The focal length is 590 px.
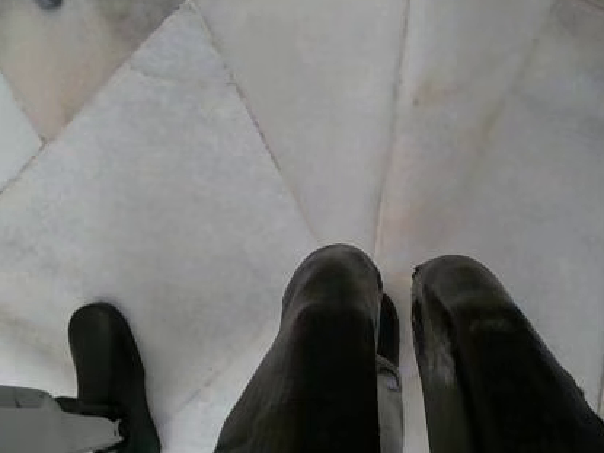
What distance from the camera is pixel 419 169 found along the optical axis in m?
0.628

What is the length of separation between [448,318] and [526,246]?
57.9 cm

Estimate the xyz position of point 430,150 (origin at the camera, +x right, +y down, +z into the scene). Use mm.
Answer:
(139, -82, 627)

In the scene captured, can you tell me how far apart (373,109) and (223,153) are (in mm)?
174

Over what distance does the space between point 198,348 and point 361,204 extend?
0.245 meters

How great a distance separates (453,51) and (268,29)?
0.673 feet

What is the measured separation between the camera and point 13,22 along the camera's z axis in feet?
2.330

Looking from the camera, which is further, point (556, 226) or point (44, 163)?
point (44, 163)

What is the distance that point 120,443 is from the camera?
0.635 meters

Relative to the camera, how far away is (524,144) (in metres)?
0.611

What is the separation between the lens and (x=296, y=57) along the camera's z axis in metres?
0.651

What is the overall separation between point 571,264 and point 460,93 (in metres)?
0.221

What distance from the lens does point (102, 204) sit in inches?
27.16

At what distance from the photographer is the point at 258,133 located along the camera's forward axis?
2.157 ft

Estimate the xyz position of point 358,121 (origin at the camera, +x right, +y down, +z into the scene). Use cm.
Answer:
(6.2, -11.5, 63.9)

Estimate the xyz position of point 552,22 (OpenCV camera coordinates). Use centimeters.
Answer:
(26.9, -22.0, 60.7)

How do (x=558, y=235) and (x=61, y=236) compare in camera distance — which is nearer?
(x=558, y=235)

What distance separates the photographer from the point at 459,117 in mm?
622

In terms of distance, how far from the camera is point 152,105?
679 millimetres

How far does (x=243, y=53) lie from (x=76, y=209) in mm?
261
